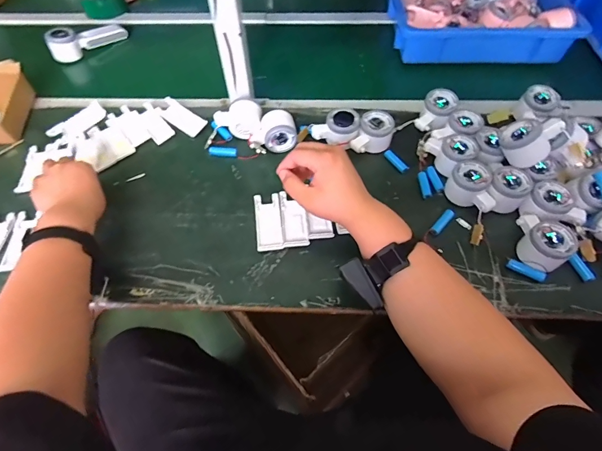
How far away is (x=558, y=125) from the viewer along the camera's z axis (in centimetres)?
51.6

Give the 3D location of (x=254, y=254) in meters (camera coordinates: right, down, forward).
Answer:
(-0.070, 0.044, 0.535)

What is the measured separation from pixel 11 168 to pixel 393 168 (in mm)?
680

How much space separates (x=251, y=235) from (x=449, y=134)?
15.08 inches

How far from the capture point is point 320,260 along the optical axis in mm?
527

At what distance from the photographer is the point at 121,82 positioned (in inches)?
35.27

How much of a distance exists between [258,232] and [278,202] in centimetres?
6.4

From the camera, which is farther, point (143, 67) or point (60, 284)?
point (143, 67)

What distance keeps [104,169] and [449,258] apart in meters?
0.596

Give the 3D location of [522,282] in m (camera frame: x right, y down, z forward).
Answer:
(0.311, 0.079, 0.494)

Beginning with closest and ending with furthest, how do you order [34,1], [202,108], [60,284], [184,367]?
[60,284], [184,367], [202,108], [34,1]

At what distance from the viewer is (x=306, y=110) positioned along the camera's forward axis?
2.246 ft

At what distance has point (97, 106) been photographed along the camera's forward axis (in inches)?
26.82

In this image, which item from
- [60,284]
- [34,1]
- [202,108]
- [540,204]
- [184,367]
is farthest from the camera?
[34,1]

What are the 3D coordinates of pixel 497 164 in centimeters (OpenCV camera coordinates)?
(32.2, -9.9, 57.8)

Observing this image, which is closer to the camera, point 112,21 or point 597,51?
point 597,51

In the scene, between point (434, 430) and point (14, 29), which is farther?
point (14, 29)

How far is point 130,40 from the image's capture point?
0.864 m

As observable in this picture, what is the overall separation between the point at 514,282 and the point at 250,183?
433 millimetres

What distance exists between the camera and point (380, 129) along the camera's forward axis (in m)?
0.609

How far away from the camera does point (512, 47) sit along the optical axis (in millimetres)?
704

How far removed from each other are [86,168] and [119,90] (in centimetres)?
47.2

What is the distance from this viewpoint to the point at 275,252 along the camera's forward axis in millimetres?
527
